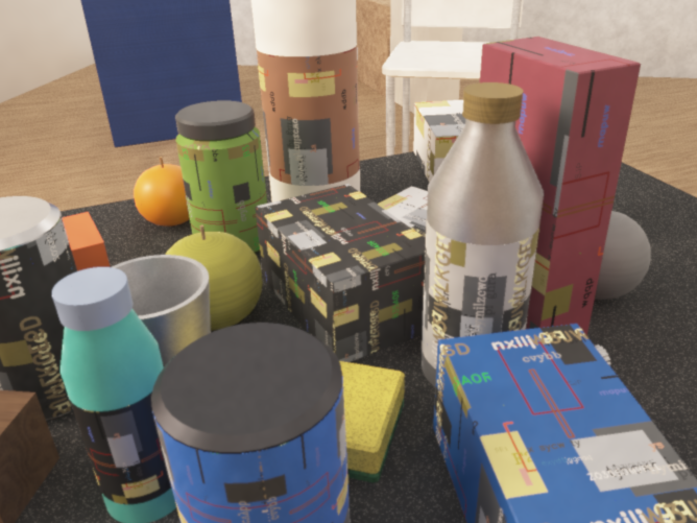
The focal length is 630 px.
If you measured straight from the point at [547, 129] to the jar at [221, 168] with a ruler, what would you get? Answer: About 10.2in.
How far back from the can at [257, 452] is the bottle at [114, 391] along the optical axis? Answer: About 2.3in.
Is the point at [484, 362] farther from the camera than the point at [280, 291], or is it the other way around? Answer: The point at [280, 291].
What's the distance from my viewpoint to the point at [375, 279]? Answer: About 15.7in.
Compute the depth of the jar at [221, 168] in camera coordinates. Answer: About 19.6in.
